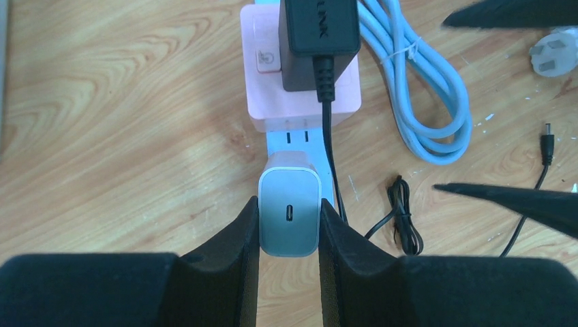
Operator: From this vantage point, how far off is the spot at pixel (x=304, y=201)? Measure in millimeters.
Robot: Looks like 124 mm.
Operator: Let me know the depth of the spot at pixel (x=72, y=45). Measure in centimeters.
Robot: About 22.3 cm.
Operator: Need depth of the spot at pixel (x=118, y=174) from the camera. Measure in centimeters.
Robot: It's 22.6 cm away.
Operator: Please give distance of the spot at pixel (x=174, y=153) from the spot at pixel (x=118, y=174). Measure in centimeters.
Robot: Around 4.6 cm.
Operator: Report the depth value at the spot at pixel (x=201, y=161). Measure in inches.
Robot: Close to 9.1 in.
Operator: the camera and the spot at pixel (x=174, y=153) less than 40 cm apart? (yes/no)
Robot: yes
